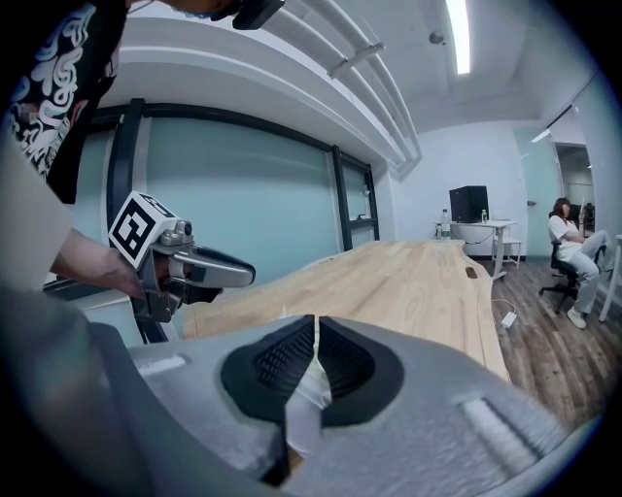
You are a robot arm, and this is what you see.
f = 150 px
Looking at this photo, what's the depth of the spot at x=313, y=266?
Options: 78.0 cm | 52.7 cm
78.0 cm
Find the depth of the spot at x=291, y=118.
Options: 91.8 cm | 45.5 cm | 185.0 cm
91.8 cm
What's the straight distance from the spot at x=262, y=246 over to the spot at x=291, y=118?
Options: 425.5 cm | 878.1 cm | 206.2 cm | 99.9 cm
99.9 cm
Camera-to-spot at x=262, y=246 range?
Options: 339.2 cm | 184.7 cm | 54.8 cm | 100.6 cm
100.6 cm
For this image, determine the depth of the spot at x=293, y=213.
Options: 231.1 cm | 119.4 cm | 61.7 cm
119.4 cm
